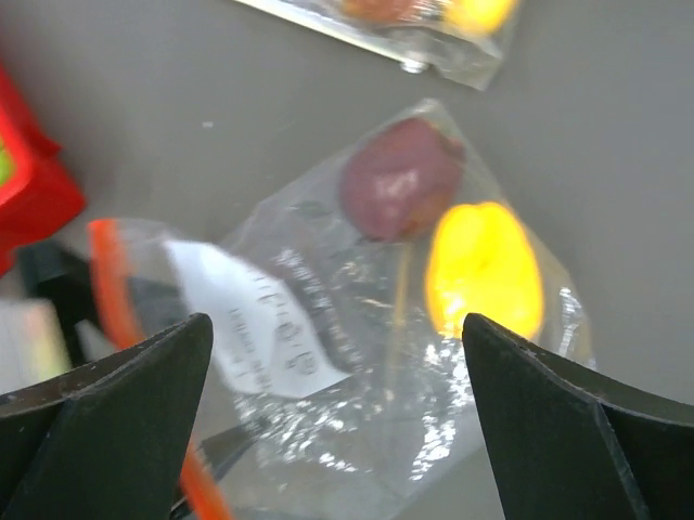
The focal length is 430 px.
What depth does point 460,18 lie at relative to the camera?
0.283 m

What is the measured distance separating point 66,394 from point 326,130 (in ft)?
1.006

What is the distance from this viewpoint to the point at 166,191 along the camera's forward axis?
362 mm

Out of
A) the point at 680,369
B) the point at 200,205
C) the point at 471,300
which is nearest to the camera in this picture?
the point at 471,300

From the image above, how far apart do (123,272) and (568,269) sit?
0.290 metres

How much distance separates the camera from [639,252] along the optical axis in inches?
11.82

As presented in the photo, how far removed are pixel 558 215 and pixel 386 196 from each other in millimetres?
135

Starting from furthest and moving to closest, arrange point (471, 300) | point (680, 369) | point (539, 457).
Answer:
point (680, 369)
point (471, 300)
point (539, 457)

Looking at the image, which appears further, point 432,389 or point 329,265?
point 329,265

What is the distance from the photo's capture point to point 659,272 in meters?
0.296

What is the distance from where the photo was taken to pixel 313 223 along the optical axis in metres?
0.338

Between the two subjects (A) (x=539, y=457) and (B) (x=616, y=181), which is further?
(B) (x=616, y=181)

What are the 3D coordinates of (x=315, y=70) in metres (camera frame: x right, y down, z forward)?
(-0.027, -0.165, 0.362)

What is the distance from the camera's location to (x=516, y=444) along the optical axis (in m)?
0.104

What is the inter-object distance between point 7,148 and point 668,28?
519mm

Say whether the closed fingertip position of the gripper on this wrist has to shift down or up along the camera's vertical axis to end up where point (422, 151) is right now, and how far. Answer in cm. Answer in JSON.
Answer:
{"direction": "up", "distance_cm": 9.5}

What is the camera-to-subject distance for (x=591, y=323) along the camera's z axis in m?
0.296

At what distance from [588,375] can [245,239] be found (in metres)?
0.289

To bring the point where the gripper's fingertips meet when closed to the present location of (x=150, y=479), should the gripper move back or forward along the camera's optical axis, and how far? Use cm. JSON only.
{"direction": "back", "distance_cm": 4.8}

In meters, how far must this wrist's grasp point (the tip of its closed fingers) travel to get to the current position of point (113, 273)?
0.134

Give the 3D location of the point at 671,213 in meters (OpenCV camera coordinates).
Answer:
(0.234, -0.036, 0.302)

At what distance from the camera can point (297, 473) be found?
0.306 metres

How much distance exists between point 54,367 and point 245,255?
0.195 m

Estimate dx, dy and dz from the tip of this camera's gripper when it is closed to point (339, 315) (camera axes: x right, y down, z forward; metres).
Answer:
(-0.002, 0.019, 0.173)

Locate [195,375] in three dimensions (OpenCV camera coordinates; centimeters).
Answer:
(-4.7, 3.5, 13.1)

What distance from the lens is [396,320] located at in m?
0.316

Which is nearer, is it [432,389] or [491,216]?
[491,216]
